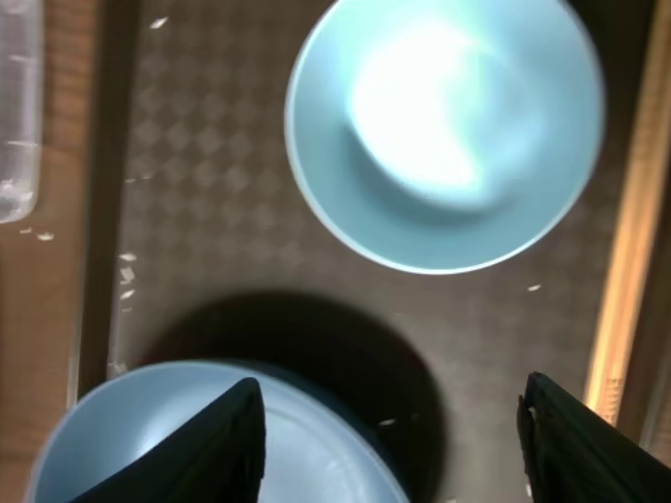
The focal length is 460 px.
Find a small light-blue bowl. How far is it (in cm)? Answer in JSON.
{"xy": [446, 95], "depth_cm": 21.7}
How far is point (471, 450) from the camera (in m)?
0.236
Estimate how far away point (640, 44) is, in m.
0.204
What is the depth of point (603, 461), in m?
0.064
